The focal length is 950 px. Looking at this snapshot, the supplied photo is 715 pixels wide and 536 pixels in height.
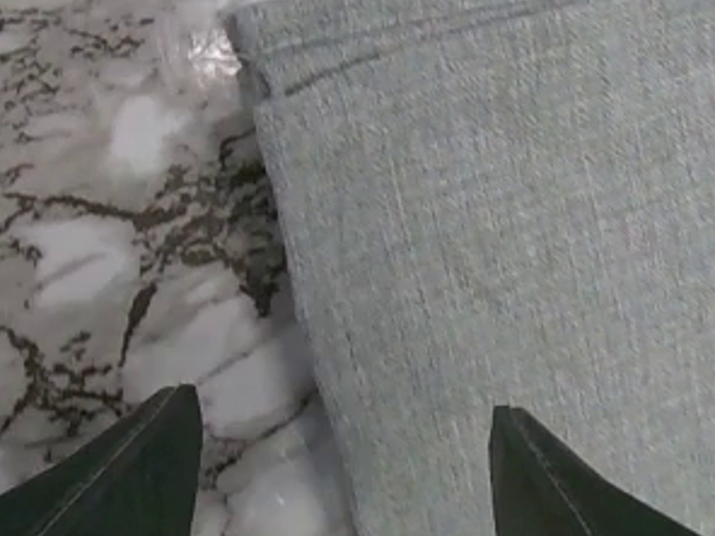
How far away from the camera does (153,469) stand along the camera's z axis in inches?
4.73

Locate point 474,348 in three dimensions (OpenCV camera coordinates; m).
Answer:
(0.024, 0.017, 0.193)

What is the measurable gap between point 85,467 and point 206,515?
0.224 ft

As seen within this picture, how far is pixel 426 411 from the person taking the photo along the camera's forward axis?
7.48 inches

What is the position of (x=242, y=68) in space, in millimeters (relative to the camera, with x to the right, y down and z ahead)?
(-20, -35, 171)

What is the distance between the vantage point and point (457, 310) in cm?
19.1

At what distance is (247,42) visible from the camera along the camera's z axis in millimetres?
171

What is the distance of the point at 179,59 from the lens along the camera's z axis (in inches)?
6.57

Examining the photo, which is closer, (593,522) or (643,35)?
(593,522)

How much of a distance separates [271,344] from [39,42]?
2.59 inches

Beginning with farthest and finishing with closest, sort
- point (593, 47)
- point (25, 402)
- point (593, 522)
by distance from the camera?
point (593, 47)
point (25, 402)
point (593, 522)

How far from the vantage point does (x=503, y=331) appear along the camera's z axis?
19.5cm

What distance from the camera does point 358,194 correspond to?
18.1cm

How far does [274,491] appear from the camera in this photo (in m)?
0.180

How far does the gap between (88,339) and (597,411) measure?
0.358 feet

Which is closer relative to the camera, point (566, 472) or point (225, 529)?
point (566, 472)

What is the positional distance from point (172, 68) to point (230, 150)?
0.017 metres

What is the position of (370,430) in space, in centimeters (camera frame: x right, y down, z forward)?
(0.3, 3.2, 18.5)

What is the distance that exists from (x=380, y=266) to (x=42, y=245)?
0.062 m

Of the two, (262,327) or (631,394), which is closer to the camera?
(262,327)

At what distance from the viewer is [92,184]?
6.43 inches

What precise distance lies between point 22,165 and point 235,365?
0.051 m

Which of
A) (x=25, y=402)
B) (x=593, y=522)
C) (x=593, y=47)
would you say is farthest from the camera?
(x=593, y=47)
